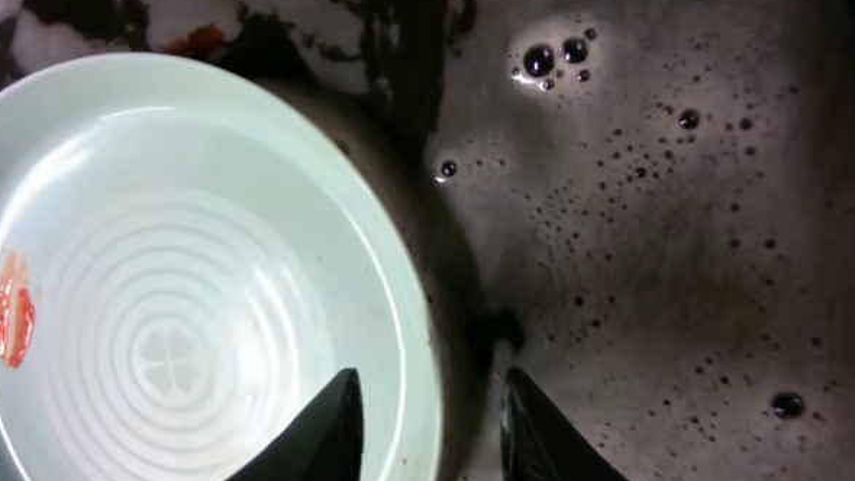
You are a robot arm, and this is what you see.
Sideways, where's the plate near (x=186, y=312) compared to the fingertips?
7.5 centimetres left
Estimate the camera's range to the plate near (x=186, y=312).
14.7 centimetres
